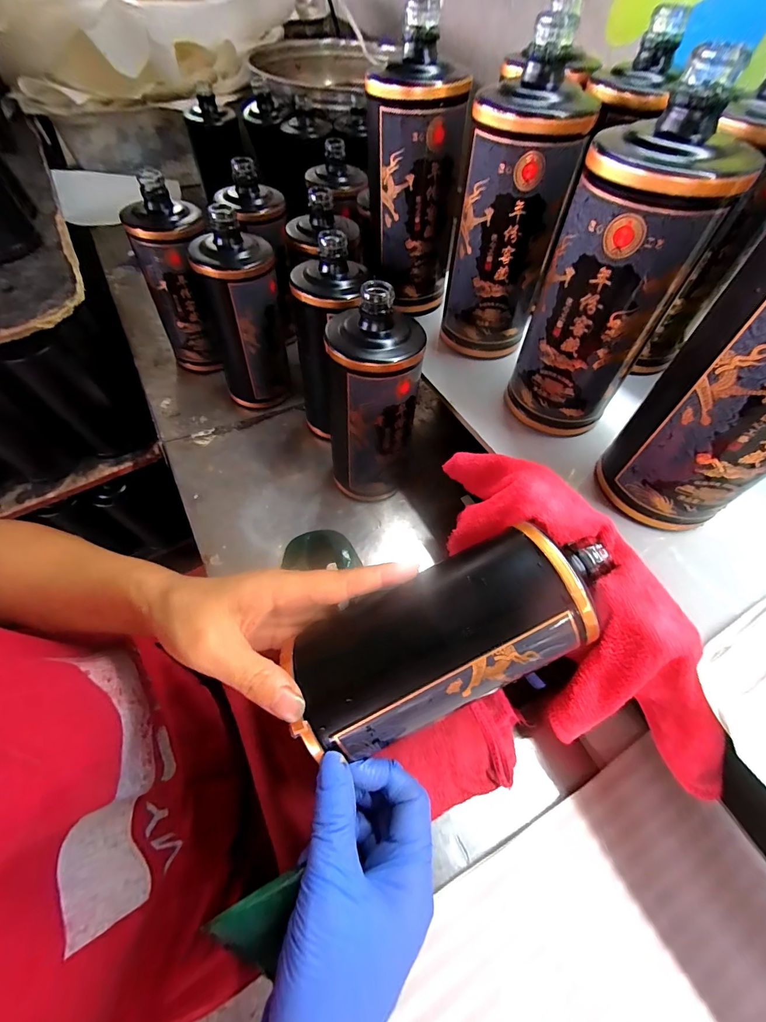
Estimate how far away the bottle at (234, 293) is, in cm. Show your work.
Edge pixels: (214, 202), (276, 405)
Real size ≈ 24.0 cm
Apparent size = √((276 − 214)² + (405 − 202)²) = 212 px
Focal length ≈ 380 px
Depth = focal length × real size ÷ apparent size = 380 × 24.0 ÷ 212 = 43.0 cm
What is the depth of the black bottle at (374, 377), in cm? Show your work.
Edge pixels: (384, 281), (350, 497)
Real size ≈ 20.0 cm
Apparent size = √((384 − 350)² + (497 − 281)²) = 219 px
Depth = focal length × real size ÷ apparent size = 380 × 20.0 ÷ 219 = 34.7 cm
